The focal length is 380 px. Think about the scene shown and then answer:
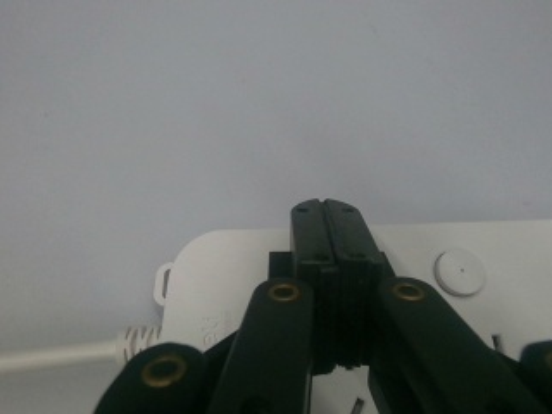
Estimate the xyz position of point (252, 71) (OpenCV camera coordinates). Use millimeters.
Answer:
(-12, -70, 194)

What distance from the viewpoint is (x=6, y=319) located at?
0.462ft

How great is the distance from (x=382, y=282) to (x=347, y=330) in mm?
12

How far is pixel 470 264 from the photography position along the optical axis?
11.3 centimetres

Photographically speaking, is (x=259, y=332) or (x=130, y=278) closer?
(x=259, y=332)

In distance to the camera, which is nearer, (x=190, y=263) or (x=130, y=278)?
(x=190, y=263)

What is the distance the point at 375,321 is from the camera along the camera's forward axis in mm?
69

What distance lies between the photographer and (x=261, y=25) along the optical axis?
209mm

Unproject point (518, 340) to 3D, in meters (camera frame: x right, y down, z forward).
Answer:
(0.068, 0.037, 0.103)

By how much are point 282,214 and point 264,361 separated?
10.6 centimetres

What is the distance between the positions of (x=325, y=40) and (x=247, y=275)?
0.147 meters

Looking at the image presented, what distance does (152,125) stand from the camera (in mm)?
180

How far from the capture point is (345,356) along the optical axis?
7.7 centimetres

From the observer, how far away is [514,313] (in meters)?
0.107

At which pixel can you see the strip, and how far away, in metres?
(520, 250), 0.115 metres

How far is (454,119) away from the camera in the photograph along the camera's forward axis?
6.97 inches

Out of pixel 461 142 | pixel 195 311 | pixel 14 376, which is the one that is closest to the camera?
pixel 195 311

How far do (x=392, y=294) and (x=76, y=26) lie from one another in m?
0.231
